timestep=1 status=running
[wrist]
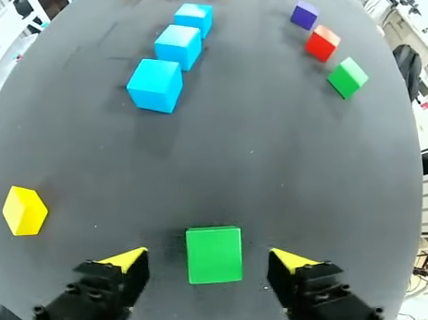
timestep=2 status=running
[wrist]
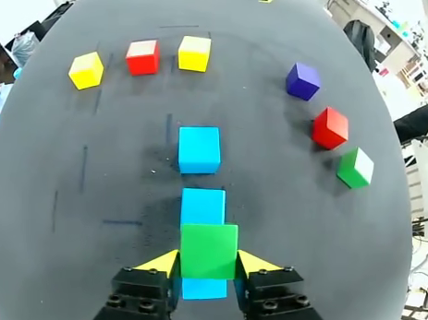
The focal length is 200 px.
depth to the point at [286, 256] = 15.1 cm
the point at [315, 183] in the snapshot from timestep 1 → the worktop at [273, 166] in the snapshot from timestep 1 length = 3.9 cm
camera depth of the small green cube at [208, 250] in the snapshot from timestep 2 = 8.6 cm
